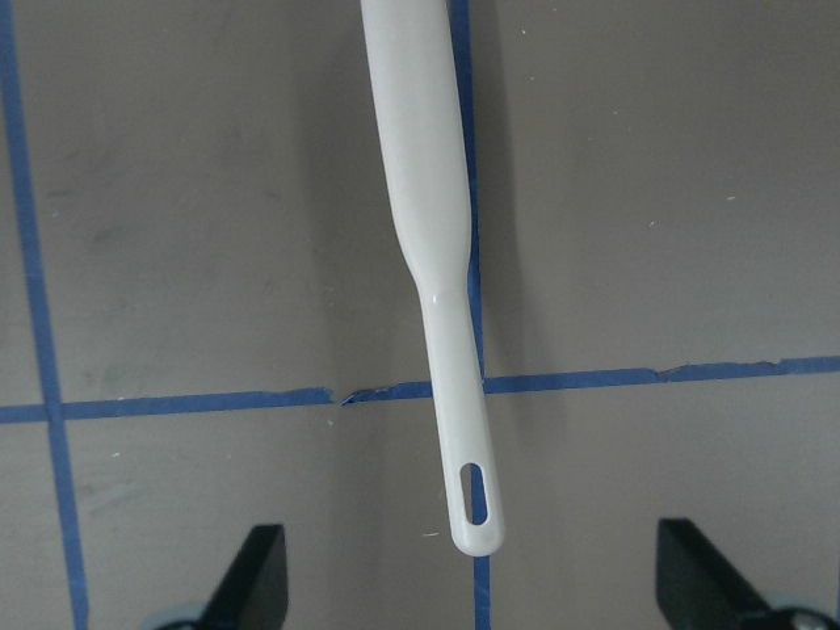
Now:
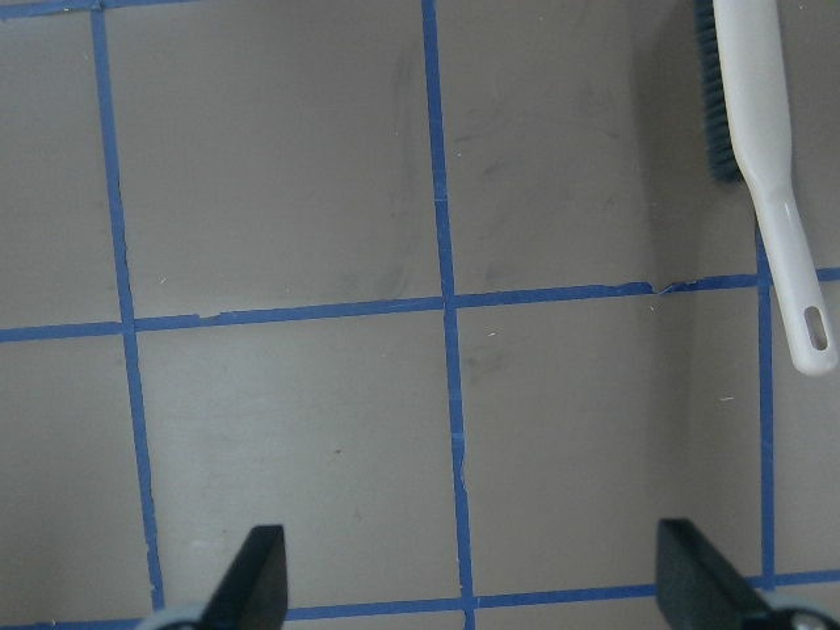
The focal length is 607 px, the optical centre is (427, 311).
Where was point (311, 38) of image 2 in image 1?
out of view
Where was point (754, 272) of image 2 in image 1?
hidden
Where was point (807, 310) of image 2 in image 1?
[465, 468]
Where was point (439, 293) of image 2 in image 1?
[39, 400]
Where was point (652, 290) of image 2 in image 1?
[331, 399]
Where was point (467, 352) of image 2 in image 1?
[84, 477]
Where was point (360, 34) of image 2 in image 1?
out of view
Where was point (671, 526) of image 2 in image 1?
on the gripper
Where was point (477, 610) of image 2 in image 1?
out of view
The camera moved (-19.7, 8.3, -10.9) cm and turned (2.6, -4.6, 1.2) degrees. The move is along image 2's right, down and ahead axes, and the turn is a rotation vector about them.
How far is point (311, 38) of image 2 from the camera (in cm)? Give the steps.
Same point in image 1: out of view, so can't triangulate
Depth by eye ≈ 44.4 cm
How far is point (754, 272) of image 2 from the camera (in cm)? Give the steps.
Same point in image 1: hidden, so can't triangulate
Depth by eye ≈ 45.7 cm
